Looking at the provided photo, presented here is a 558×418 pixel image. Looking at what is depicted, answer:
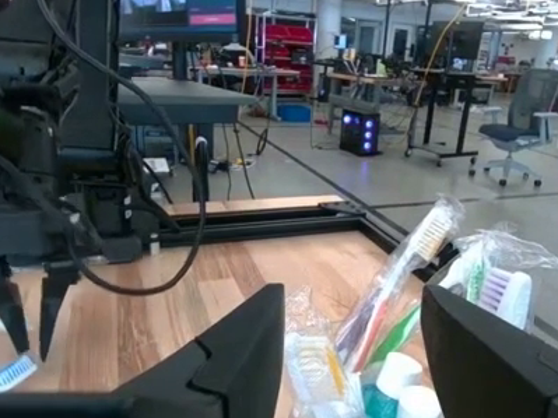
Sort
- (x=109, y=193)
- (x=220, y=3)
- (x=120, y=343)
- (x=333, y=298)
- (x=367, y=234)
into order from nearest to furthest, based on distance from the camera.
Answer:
(x=120, y=343), (x=333, y=298), (x=109, y=193), (x=367, y=234), (x=220, y=3)

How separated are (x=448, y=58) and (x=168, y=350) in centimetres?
508.6

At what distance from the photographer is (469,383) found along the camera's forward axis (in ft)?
0.252

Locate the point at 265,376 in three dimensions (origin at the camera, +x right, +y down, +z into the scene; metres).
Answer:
(-0.002, 0.030, 0.081)

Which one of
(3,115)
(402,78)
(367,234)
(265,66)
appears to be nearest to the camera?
(3,115)

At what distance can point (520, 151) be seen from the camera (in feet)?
18.280

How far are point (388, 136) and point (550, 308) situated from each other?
3.816 meters

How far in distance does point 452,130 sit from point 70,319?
5815 millimetres

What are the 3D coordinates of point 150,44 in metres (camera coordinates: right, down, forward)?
(-0.303, -0.390, 1.109)

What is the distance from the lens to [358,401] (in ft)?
0.810

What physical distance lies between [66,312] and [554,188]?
192.33 inches

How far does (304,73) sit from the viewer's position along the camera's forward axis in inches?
231.91

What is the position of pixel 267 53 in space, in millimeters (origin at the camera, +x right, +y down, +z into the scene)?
(-130, -1956, 5814)

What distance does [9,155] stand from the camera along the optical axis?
1.172 ft

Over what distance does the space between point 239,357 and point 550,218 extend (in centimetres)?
409.5

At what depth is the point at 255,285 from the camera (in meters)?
0.536

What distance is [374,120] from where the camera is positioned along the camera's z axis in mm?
5071

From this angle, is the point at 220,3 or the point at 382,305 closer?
the point at 382,305

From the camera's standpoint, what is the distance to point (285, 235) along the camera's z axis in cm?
68.1

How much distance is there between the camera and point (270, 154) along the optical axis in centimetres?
488.3

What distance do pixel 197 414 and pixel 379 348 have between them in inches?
10.30

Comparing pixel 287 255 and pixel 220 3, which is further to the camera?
pixel 220 3
